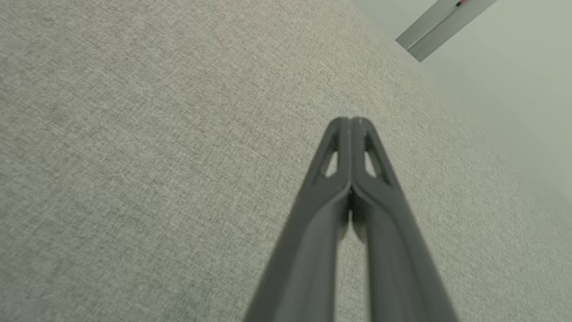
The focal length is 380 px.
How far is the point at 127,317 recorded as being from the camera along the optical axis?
0.154 metres

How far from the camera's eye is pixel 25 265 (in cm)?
14.5

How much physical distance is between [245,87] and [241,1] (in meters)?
0.086

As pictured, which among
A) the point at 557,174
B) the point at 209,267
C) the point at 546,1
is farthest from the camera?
the point at 557,174

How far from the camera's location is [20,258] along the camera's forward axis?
5.71 inches

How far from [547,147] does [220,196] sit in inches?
34.93

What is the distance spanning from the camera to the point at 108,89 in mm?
188

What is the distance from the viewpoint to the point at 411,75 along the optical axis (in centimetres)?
38.0

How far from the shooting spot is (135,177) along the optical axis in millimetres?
177

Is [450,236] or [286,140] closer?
[286,140]

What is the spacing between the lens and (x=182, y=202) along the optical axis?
18.2 centimetres

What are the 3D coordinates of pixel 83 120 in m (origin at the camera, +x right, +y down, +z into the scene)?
(-0.088, -0.019, 0.176)

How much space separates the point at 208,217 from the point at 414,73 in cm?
29.8

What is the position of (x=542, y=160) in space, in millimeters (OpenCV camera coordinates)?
(618, 3, 830)

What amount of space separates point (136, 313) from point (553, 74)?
83.1cm

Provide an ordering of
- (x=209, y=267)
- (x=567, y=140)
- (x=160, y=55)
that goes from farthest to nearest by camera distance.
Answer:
1. (x=567, y=140)
2. (x=160, y=55)
3. (x=209, y=267)

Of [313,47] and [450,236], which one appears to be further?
[313,47]

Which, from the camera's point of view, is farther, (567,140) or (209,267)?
(567,140)

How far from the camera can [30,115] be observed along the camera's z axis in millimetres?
165

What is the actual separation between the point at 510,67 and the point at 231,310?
2.493ft

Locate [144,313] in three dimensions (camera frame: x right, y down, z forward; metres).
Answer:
(-0.053, 0.057, 0.157)

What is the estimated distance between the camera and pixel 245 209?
197 mm

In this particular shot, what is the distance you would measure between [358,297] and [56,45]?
19.7cm
